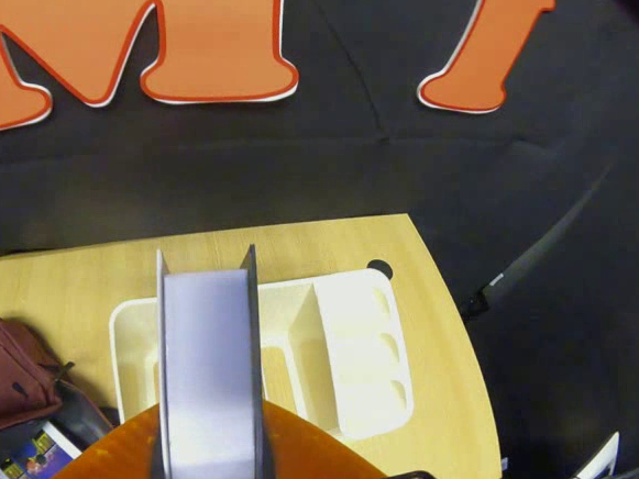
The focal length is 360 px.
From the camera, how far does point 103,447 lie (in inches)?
3.24

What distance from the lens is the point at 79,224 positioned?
451mm

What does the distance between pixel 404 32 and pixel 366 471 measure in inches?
15.63

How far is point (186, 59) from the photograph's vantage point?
26.6cm

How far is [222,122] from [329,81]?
0.129 metres

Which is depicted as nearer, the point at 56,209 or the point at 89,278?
the point at 56,209

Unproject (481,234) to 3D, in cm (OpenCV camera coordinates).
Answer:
(42.5, -2.0, 84.4)

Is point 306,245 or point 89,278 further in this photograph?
point 306,245

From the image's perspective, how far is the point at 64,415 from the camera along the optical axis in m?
0.336

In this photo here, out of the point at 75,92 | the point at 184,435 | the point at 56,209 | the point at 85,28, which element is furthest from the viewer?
the point at 56,209

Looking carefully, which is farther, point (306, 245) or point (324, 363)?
point (306, 245)

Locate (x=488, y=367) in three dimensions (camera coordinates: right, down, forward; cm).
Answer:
(63.8, 46.7, 106.9)

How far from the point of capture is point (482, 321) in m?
1.094

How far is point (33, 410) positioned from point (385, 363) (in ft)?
1.524

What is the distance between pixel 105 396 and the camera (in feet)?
1.343

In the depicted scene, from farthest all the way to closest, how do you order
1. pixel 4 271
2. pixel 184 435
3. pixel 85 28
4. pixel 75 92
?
pixel 4 271 → pixel 75 92 → pixel 85 28 → pixel 184 435

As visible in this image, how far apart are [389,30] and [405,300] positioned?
51.9 cm

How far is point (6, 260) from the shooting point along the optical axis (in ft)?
1.605

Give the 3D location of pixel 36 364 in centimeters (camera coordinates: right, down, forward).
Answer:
(-35.9, 19.2, 32.6)

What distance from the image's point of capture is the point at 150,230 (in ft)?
1.759

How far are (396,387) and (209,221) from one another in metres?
0.403

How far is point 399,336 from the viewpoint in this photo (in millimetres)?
427

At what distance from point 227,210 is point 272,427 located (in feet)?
1.505
